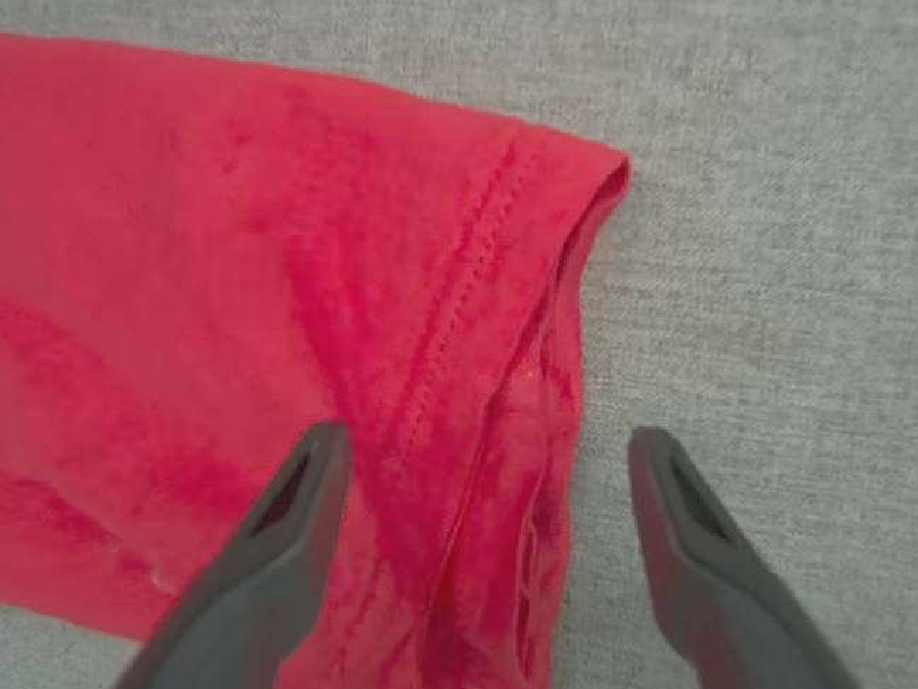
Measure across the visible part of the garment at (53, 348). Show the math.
True size: about 13.3 cm
Opposite edges: (15, 603), (100, 43)
Size in pixels = sqrt((100 - 15)^2 + (603 - 43)^2) = 566 px
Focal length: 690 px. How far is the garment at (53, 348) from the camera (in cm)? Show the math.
Depth = focal length * true size / size in pixels = 690 * 13.3 / 566 = 16.2 cm
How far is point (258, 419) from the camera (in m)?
0.137
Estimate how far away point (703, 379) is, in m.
0.128
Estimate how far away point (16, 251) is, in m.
0.149
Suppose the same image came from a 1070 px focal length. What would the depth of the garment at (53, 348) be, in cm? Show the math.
Depth = focal length * true size / size in pixels = 1070 * 13.3 / 566 = 25.1 cm
